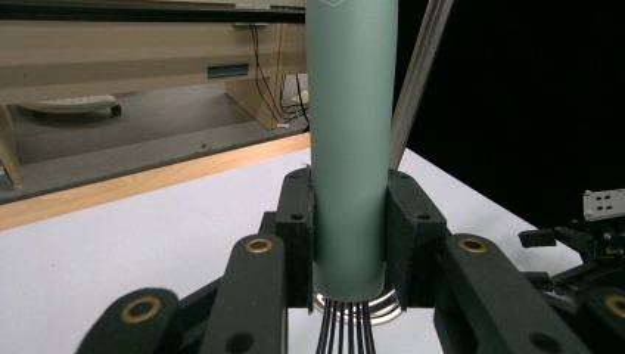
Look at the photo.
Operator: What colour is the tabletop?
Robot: White
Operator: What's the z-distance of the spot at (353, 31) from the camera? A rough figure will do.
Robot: about 8 cm
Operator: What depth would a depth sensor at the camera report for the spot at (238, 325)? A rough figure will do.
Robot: about 5 cm
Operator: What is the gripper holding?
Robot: It is holding a green cylindrical handle with thin dark wires at its lower end.
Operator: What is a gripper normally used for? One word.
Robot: Grasping
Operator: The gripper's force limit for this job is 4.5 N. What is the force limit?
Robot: The force limit is 4.5 N.
